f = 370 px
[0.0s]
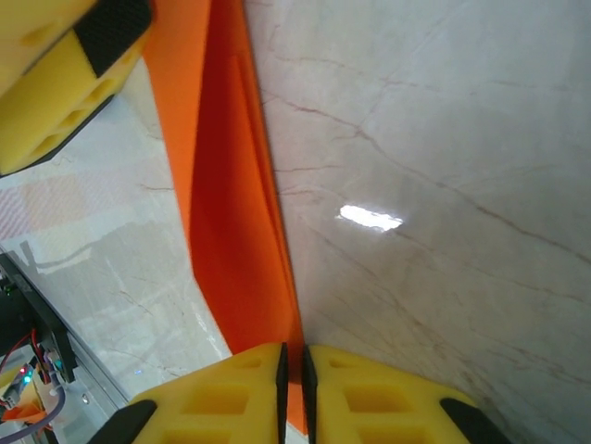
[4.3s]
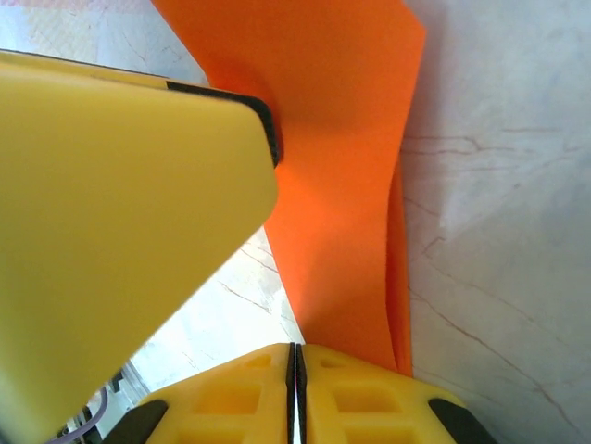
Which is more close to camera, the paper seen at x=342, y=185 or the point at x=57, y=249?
The point at x=57, y=249.

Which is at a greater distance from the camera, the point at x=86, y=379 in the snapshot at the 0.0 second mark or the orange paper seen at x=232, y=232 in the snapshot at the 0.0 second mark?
The point at x=86, y=379 in the snapshot at the 0.0 second mark.

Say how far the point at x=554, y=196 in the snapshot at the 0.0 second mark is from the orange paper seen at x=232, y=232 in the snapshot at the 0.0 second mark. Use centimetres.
About 6.9 cm.

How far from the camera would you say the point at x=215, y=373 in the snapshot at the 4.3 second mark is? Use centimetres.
About 7.2 cm.

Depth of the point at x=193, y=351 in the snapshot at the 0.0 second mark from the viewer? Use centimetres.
About 14.2 cm.

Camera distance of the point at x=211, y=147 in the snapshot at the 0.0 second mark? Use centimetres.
About 8.9 cm.

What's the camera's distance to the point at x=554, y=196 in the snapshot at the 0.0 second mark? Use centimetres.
About 4.7 cm.

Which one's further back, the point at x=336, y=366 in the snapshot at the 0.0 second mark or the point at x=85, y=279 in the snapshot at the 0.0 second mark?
The point at x=85, y=279 in the snapshot at the 0.0 second mark.

